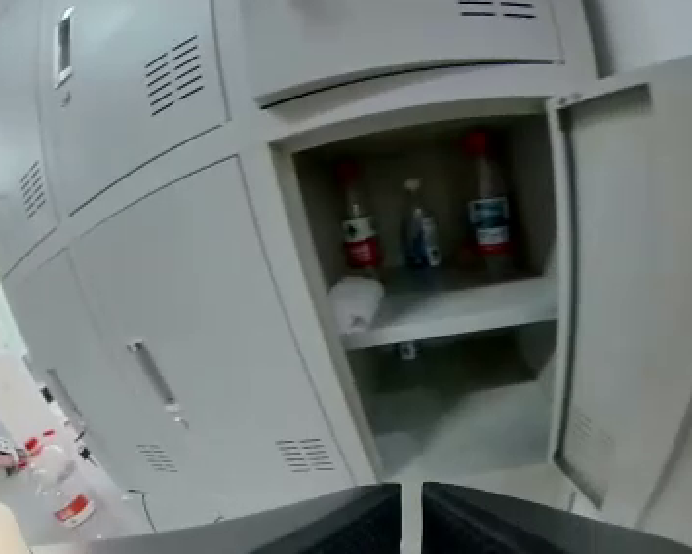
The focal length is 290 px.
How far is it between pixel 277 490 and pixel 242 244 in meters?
0.36

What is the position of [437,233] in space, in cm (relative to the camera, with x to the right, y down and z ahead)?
(18.1, -9.3, 58.2)

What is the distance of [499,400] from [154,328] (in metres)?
0.52

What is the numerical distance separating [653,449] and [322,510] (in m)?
0.27

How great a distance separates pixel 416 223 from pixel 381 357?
0.32 m

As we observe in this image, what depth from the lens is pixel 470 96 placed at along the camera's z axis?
0.21 meters

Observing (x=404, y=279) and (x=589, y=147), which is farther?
(x=404, y=279)

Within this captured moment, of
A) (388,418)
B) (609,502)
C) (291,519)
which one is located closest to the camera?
(291,519)

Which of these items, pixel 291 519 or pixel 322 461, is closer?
pixel 291 519

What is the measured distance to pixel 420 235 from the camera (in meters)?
0.56

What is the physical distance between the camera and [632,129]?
0.13 m

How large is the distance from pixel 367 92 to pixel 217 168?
149 mm

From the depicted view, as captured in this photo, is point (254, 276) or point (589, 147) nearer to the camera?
point (589, 147)

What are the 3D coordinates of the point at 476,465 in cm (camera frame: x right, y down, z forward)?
(17.2, 25.9, 32.4)

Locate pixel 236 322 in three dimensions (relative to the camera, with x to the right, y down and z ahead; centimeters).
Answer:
(-11.7, 4.6, 31.4)

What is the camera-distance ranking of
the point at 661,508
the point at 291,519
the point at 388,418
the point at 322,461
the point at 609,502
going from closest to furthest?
1. the point at 291,519
2. the point at 661,508
3. the point at 609,502
4. the point at 322,461
5. the point at 388,418

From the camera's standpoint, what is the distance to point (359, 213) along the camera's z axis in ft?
1.86

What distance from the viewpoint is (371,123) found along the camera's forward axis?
0.820 feet

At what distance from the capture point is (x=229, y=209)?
28.4cm

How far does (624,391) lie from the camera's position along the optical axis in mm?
167

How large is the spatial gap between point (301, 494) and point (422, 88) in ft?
1.70

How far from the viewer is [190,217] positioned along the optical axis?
0.969 feet

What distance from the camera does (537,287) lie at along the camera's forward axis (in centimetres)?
33.6
